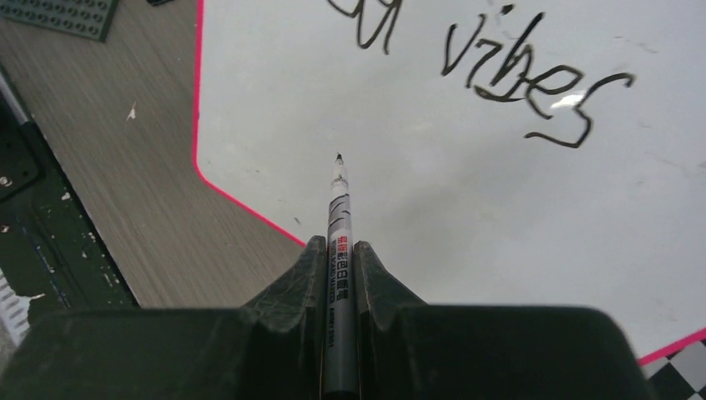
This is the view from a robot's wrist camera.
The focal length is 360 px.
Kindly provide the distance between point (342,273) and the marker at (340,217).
39 mm.
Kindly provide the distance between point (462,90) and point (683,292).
188 mm.
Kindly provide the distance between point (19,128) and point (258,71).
336 mm.
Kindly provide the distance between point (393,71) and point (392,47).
15 mm.
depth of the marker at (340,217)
152 mm.
